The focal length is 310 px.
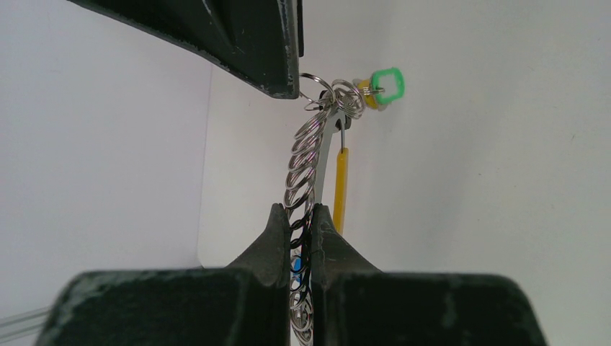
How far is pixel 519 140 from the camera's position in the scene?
22.6cm

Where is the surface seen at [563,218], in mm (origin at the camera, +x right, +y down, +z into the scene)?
(174, 29, 210)

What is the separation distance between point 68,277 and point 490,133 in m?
0.790

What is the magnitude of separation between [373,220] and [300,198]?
22.9cm

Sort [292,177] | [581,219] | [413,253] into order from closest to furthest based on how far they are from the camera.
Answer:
1. [292,177]
2. [581,219]
3. [413,253]

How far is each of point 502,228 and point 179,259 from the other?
29.15 inches

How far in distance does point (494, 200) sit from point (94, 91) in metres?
0.618

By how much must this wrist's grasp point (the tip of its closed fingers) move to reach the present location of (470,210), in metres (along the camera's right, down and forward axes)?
(0.138, 0.012, 0.108)

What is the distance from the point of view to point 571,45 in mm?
199

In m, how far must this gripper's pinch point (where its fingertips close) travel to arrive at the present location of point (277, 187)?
0.339

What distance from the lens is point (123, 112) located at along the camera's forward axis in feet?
1.888

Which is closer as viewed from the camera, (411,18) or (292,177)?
(292,177)

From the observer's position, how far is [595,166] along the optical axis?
0.195m

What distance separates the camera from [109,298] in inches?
1.24

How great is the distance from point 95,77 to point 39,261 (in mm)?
371

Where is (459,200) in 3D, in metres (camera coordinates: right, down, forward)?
(0.129, 0.021, 0.265)

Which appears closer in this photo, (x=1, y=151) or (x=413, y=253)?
(x=413, y=253)

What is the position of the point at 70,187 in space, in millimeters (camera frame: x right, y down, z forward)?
(-442, 23, 573)

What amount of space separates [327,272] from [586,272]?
0.225 m

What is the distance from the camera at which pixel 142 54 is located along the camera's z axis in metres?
0.556

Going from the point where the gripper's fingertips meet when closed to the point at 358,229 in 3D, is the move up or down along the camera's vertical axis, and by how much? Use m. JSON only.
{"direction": "down", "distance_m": 0.045}

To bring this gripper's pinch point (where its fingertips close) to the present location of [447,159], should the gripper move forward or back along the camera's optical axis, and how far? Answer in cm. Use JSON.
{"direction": "forward", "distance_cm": 12.0}

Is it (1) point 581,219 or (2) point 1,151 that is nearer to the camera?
(1) point 581,219

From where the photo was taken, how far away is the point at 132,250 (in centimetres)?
69.6

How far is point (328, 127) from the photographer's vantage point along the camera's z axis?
0.142 meters

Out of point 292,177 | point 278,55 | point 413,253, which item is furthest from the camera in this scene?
point 413,253

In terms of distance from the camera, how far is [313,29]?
391 millimetres
